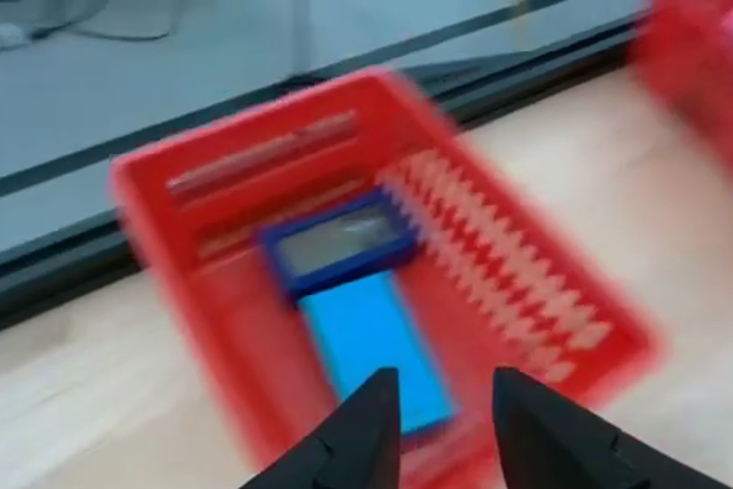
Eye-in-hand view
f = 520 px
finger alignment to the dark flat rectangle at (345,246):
3.1 centimetres to the left, then 0.1 centimetres up
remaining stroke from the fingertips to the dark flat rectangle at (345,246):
11.1 centimetres
